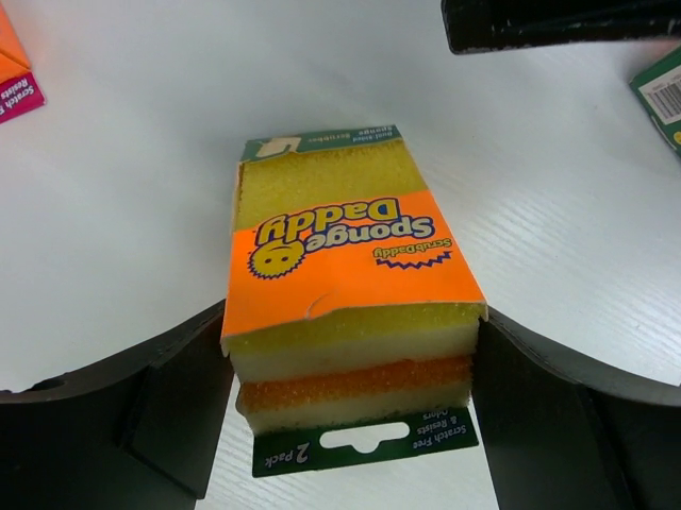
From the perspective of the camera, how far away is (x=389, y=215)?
0.138 metres

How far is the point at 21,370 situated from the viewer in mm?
212

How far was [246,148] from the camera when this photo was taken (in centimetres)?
18.7

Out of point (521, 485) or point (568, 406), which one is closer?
point (568, 406)

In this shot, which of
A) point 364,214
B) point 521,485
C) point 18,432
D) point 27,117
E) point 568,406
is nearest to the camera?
point 18,432

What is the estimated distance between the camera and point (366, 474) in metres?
0.227

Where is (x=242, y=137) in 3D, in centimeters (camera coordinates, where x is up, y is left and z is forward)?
(6.2, 5.4, 21.7)

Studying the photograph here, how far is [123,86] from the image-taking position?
0.212 meters

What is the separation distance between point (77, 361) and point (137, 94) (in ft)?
0.468

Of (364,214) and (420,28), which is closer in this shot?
(364,214)

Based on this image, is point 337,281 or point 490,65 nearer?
point 337,281

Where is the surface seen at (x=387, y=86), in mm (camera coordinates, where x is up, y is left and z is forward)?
(91, -22, 222)

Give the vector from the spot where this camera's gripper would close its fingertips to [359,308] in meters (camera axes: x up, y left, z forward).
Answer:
(0.005, -0.003, -0.040)

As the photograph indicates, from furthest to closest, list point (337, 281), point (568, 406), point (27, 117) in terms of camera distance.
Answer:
point (27, 117)
point (337, 281)
point (568, 406)

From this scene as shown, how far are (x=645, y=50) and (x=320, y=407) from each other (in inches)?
10.34

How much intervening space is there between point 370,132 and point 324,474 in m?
0.181

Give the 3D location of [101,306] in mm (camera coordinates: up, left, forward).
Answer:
(-26, 127, 214)

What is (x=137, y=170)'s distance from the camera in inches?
8.42

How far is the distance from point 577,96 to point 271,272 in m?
0.208

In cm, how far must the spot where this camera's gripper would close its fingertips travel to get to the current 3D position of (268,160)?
7.1

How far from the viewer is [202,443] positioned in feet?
0.370

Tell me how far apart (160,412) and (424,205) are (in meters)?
0.099

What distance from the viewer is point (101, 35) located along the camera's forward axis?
211 millimetres

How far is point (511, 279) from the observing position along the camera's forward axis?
0.230 metres

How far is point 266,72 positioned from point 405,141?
8.2 centimetres

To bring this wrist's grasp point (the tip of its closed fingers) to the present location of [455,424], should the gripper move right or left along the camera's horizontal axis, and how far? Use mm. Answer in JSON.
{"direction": "right", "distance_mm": 32}

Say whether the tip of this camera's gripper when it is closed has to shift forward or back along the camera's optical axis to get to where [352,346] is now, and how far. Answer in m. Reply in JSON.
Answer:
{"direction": "back", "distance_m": 0.037}
